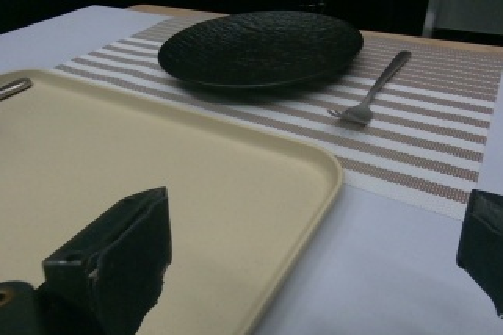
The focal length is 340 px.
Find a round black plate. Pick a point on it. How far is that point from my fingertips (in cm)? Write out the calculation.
Where the fingertips would meet: pixel (306, 207), depth ~ 11.2 cm
Round black plate: pixel (260, 49), depth ~ 37.4 cm
Forward = object depth - fingertip depth = 37.4 - 11.2 = 26.2 cm
Right of the fingertips ~ -3.0 cm
Down from the fingertips ~ -15.9 cm
Distance = sqrt(forward**2 + right**2 + down**2) = sqrt(26.2**2 + (-3.0)**2 + (-15.9)**2) = 30.8 cm
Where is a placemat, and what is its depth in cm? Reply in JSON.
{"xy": [411, 157], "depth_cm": 23.4}
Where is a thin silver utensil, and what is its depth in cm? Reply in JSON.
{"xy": [358, 113], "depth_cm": 27.3}
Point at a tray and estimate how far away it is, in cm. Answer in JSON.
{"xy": [75, 144], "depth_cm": 26.5}
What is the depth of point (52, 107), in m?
0.312
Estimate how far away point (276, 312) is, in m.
0.157
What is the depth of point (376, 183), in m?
0.216
